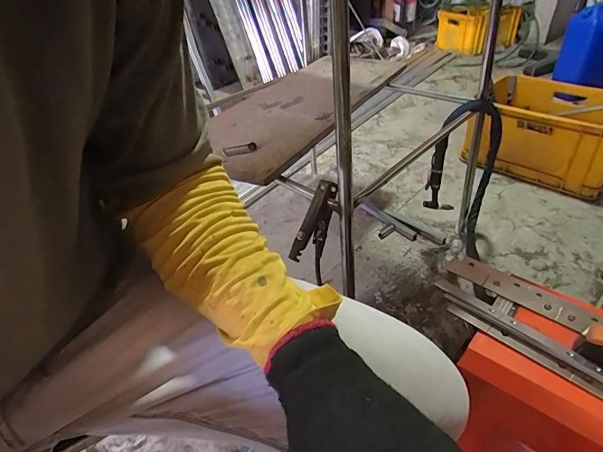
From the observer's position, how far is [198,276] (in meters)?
0.305

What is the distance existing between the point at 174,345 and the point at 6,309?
126mm

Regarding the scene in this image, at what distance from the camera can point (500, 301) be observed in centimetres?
54.6

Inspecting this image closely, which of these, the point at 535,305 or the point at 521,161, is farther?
the point at 521,161

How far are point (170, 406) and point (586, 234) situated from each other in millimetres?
1339

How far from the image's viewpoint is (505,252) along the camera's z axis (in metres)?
1.148

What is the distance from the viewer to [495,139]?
108.0 cm

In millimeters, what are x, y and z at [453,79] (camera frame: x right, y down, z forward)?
(1025, -987, 2559)

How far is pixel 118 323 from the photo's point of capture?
0.335 meters

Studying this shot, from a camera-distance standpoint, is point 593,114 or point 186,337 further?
point 593,114

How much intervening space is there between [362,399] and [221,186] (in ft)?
0.722

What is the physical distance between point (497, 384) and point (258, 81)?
2.393 m

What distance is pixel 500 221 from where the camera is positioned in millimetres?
1285

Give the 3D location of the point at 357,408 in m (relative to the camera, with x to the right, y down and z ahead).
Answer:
(0.030, 0.099, 0.207)

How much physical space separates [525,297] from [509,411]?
0.520 feet

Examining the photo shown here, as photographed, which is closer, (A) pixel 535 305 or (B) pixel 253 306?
(B) pixel 253 306

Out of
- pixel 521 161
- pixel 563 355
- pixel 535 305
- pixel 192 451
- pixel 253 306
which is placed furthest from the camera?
pixel 521 161

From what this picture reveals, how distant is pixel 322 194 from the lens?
0.691 meters

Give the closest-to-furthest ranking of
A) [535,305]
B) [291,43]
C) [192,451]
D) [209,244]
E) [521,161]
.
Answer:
[209,244] → [535,305] → [192,451] → [521,161] → [291,43]

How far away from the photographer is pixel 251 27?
2377 mm

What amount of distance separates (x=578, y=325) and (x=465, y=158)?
1.245 meters

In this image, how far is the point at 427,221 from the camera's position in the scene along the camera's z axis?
1304 millimetres

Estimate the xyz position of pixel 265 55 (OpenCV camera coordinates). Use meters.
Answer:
(-0.222, -1.060, 2.394)
